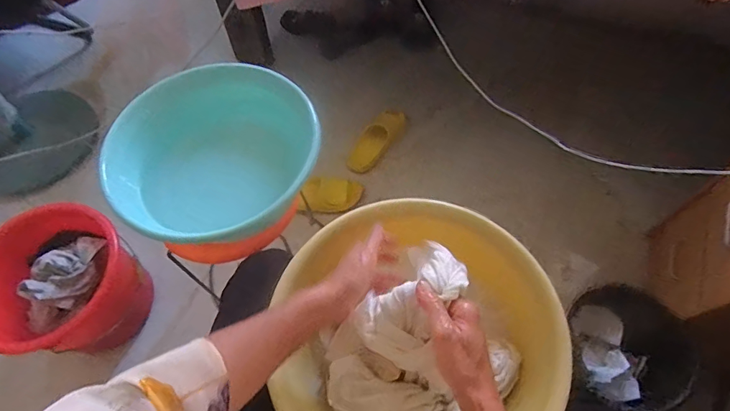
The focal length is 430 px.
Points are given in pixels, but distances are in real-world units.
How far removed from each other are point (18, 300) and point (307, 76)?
3.378 ft

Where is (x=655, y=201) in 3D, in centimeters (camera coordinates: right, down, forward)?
(75.0, -1.0, 112.2)

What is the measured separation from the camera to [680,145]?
105.1 centimetres

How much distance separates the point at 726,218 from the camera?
0.828m

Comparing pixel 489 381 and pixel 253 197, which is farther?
pixel 253 197

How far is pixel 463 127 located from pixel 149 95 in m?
0.890

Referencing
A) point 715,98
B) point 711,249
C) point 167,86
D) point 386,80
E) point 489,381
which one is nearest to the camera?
point 489,381

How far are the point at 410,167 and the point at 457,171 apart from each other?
0.146 meters

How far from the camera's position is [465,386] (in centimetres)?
41.1

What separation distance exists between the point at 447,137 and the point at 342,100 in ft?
1.185

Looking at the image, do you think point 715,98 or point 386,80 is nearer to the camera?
point 715,98

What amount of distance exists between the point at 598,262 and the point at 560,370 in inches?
31.22

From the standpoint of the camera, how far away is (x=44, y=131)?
1.388 m

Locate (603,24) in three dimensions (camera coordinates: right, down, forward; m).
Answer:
(0.610, -0.465, 1.114)

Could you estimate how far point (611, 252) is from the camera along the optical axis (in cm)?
119.0

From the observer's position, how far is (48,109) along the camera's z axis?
135.6 centimetres

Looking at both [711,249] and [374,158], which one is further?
[374,158]

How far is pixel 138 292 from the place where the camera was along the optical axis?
3.369ft

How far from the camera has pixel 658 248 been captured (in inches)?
41.64

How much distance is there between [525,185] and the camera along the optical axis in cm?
124.2

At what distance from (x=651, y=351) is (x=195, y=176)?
0.986 meters

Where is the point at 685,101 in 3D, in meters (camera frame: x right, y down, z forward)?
(0.757, -0.245, 1.026)

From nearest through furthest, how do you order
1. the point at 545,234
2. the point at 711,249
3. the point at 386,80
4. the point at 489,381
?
the point at 489,381, the point at 711,249, the point at 545,234, the point at 386,80
